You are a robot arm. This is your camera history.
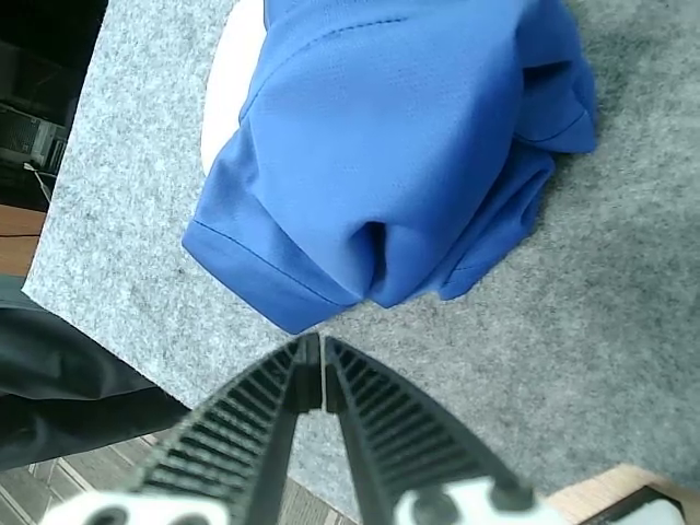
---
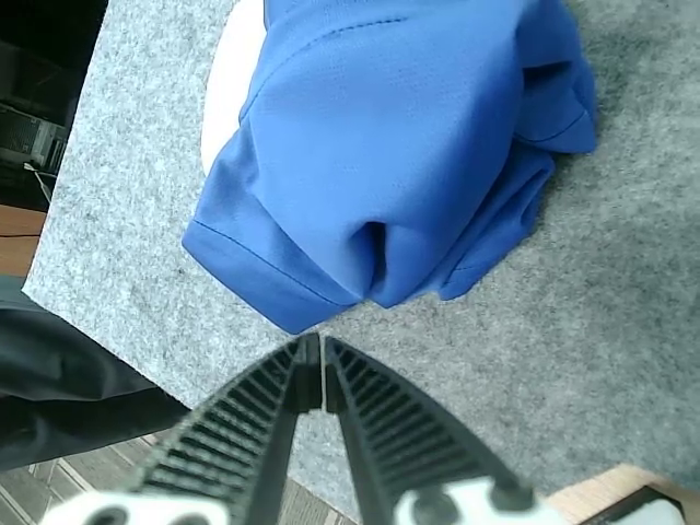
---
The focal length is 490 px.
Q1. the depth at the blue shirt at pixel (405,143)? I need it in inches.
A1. 5.8 inches.

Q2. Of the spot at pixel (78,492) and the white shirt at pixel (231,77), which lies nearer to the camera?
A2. The white shirt at pixel (231,77) sits closer.

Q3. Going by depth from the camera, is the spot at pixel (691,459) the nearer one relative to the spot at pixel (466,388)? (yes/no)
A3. yes

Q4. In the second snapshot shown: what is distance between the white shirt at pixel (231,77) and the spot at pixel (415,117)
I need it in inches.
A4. Best guess: 4.4 inches.

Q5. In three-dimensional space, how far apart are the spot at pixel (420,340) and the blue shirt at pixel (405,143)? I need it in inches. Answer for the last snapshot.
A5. Straight line: 5.0 inches.

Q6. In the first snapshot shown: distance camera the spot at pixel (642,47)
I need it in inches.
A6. About 8.4 inches.

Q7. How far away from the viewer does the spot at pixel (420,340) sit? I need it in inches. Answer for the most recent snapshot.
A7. Somewhere near 9.8 inches.

